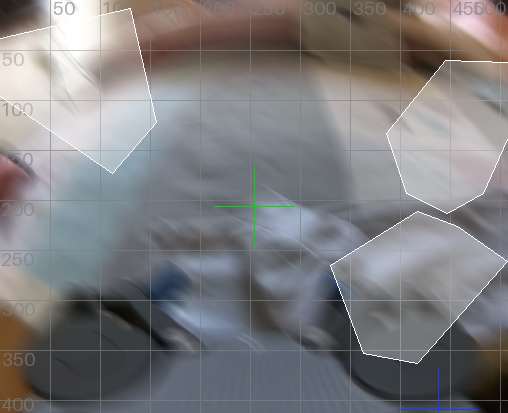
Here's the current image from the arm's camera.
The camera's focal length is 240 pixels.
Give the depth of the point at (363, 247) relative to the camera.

0.176 m

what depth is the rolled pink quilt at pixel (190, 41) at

0.686 m

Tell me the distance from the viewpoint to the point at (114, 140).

0.355 m

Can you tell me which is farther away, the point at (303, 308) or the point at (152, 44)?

the point at (152, 44)

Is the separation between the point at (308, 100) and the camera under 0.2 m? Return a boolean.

false

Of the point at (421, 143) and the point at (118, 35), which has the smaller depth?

the point at (421, 143)

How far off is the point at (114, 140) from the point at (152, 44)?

0.644 m

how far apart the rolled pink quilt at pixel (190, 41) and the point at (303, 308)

0.927 m

